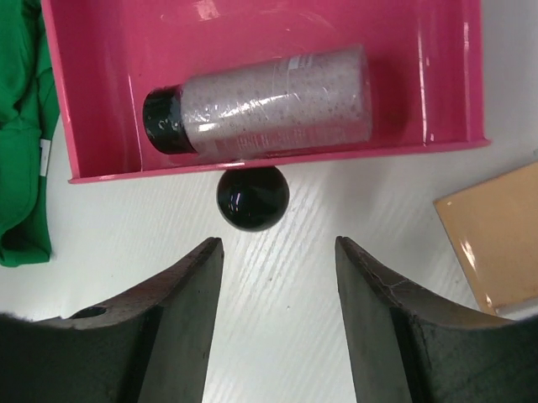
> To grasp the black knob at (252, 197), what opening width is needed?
2.9 centimetres
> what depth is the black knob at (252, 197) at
14.1 centimetres
